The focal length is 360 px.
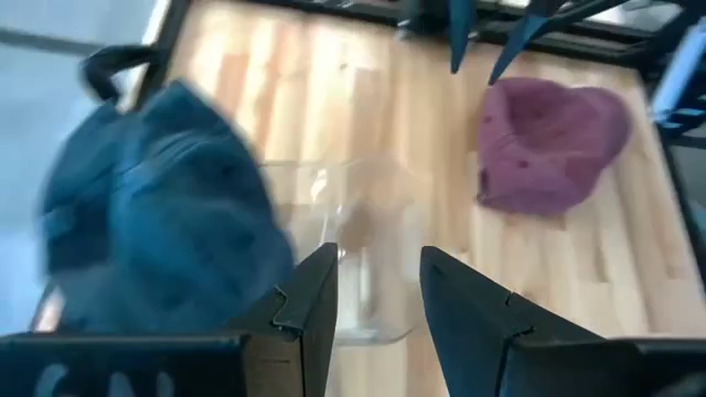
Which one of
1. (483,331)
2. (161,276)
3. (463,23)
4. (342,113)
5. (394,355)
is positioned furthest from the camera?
(342,113)

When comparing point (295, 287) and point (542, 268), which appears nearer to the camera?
point (295, 287)

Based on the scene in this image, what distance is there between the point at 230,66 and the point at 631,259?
59.4 centimetres

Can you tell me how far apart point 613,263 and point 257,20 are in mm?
593

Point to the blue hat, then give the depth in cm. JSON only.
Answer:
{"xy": [154, 210], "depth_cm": 21.0}

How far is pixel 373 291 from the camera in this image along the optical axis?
40.2cm

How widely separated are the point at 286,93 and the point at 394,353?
35.0cm

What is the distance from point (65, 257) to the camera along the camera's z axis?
0.213 m

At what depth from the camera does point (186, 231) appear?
0.704ft

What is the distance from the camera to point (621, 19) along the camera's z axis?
621mm

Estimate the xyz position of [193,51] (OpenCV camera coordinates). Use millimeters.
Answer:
(-219, -204, 480)

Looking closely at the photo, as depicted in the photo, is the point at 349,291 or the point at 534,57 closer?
the point at 349,291

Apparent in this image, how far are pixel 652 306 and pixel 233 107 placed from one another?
0.591 metres

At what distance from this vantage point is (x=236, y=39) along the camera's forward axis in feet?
1.635

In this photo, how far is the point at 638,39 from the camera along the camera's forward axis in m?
0.596

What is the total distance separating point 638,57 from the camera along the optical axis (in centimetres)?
58.9

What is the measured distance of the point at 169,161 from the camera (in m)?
0.223

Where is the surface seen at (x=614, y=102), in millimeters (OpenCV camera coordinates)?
(362, -139, 493)
